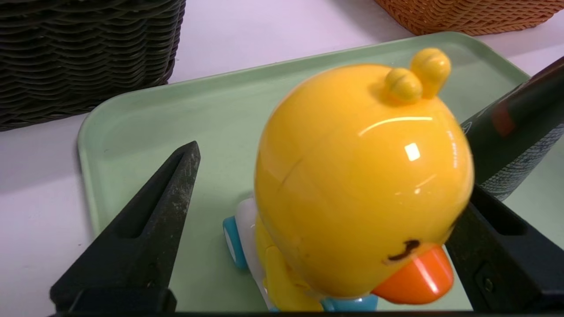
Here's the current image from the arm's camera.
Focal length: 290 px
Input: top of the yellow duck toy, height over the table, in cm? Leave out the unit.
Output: 12.5
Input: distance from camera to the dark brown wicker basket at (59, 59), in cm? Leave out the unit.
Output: 14.2
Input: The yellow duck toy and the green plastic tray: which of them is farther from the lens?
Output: green plastic tray
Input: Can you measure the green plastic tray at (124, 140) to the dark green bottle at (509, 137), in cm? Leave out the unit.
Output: 20.4
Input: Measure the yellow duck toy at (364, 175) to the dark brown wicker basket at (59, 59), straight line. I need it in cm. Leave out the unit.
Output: 16.5
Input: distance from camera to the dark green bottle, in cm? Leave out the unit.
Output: 11.6
